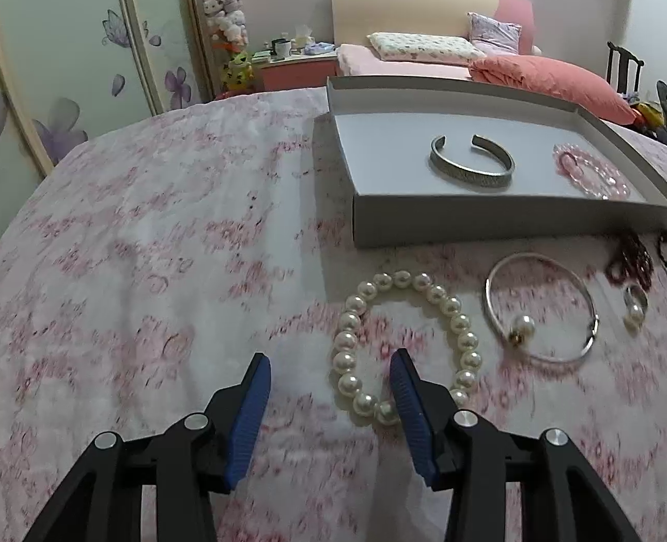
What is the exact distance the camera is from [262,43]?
1676 millimetres

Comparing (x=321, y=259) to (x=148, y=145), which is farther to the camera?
(x=148, y=145)

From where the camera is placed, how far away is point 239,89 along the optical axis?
1.730 meters

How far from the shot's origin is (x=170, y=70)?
4.147ft

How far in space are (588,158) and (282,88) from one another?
6.105 ft

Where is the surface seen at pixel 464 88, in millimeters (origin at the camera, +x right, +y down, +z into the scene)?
(141, -198, 282)

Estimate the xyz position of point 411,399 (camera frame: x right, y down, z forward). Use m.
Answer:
(0.023, 0.038, 0.087)

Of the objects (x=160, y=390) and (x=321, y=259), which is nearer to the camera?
(x=160, y=390)

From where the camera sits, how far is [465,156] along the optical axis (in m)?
0.227

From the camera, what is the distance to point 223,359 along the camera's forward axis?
13.0 centimetres

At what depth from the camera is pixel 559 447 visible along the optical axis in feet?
0.180

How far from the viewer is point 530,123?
0.284 m

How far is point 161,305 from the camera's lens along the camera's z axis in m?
0.150

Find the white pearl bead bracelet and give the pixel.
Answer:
(407, 347)

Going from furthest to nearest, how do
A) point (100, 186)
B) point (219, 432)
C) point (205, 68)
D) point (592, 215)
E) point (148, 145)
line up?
1. point (205, 68)
2. point (148, 145)
3. point (100, 186)
4. point (592, 215)
5. point (219, 432)

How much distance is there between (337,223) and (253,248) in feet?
0.162

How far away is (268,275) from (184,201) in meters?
0.103

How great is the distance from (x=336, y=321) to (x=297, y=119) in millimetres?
224
